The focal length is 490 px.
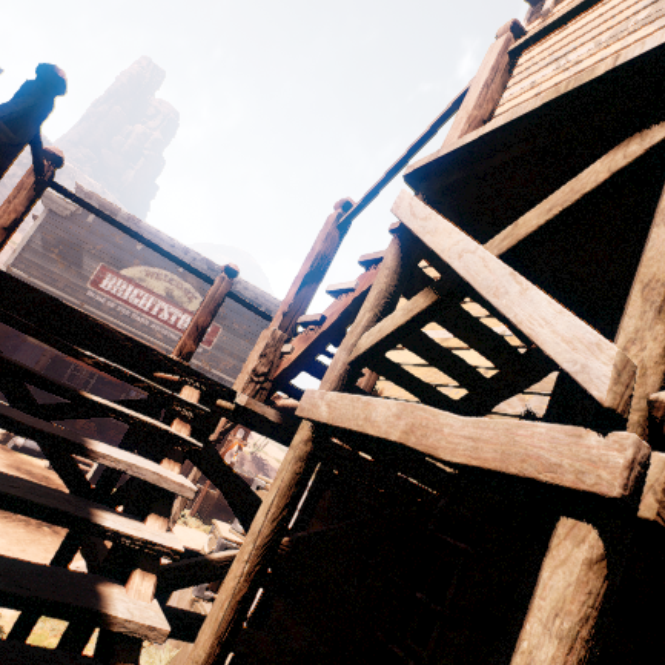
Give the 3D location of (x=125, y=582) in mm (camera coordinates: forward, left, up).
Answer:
(2135, 880, -1080)

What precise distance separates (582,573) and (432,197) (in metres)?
2.07

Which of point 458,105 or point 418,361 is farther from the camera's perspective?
point 418,361

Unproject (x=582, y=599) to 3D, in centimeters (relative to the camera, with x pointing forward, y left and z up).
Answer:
(98, -53, -57)

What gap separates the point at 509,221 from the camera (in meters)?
2.69

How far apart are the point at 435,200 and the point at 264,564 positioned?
6.56 feet

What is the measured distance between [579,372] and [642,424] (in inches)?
7.1

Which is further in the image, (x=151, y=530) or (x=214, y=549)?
(x=214, y=549)

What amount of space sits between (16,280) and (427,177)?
227cm

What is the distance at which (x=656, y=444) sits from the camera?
3.51 ft

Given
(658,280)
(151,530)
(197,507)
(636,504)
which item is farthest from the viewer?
(197,507)

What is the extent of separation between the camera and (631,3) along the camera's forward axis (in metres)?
5.67

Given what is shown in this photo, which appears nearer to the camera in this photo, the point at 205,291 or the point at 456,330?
the point at 456,330

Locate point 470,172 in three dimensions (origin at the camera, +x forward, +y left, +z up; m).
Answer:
(2.39, -0.68, 0.77)

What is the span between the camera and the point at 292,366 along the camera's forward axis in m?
3.33

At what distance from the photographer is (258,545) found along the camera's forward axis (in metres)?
2.14

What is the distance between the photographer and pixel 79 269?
19.3m

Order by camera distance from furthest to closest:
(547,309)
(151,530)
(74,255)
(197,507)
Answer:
(74,255) > (197,507) > (151,530) > (547,309)

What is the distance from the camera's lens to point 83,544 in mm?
3835

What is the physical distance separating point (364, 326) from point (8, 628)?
6421 mm

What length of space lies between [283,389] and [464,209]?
6.21 ft

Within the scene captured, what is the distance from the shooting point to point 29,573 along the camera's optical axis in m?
1.87

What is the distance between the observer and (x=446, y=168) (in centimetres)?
255
